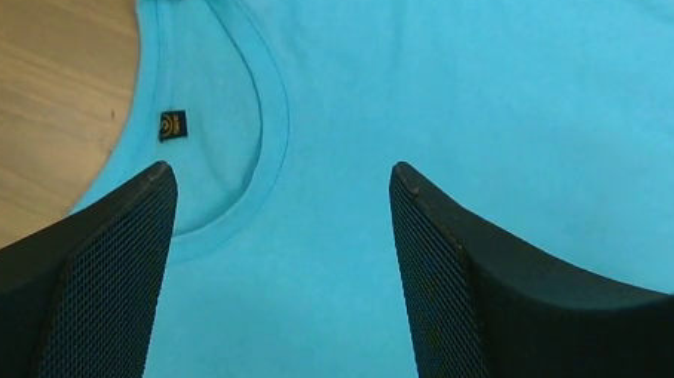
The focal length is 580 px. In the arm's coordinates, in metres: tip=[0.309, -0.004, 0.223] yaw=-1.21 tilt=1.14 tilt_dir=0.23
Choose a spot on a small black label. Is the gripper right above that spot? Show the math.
Small black label: at (172, 126)
Where the gripper would land: (204, 218)
Gap right in the image ~ -0.021 m
Gap up in the image ~ 0.053 m
Image right, in the arm's axes = (cos(yaw), sin(yaw)) = (cos(-1.21), sin(-1.21)) = (0.353, -0.936)
Image up, in the arm's axes = (-sin(yaw), cos(yaw)) = (0.936, 0.353)
Move = gap right * image right + gap up * image up = -0.021 * (0.353, -0.936) + 0.053 * (0.936, 0.353) = (0.042, 0.038) m
Goal = tip + move = (0.309, -0.004) + (0.042, 0.038) = (0.351, 0.034) m
Length of the move = sqrt(0.042**2 + 0.038**2) = 0.057 m
Lined up (within 0.02 m)? 0.057 >= 0.02, so no
